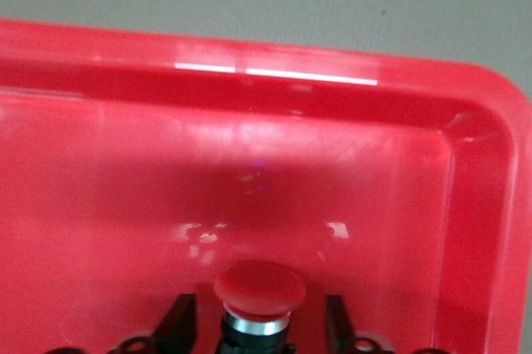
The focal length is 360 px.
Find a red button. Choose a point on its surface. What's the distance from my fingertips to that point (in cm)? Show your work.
Where the fingertips would meet: pixel (259, 311), depth ≈ 16.4 cm
Red button: pixel (259, 290), depth ≈ 14.5 cm
Forward = object depth - fingertip depth = 14.5 - 16.4 = -1.9 cm
Right of the fingertips ≈ 0.1 cm
Down from the fingertips ≈ -1.6 cm
Distance = √(forward² + right² + down²) = √((-1.9)² + 0.1² + (-1.6)²) = 2.5 cm
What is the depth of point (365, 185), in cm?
16.7
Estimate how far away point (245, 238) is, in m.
0.167
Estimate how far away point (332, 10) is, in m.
0.162
